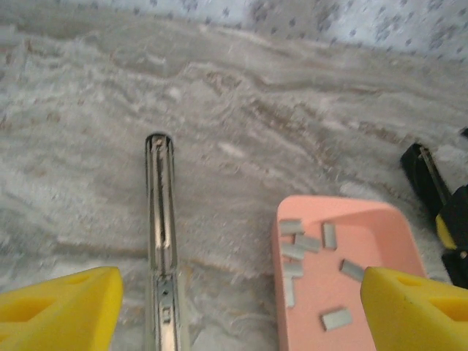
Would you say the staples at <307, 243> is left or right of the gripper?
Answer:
right
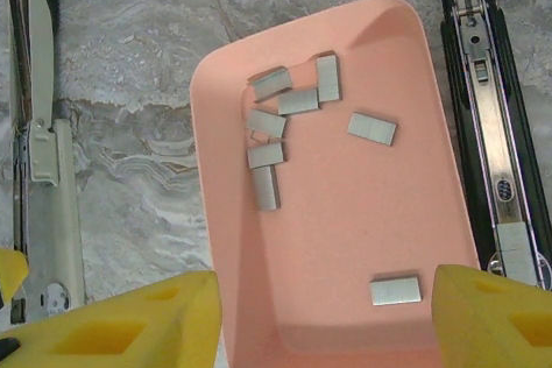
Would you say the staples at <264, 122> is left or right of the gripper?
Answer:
left
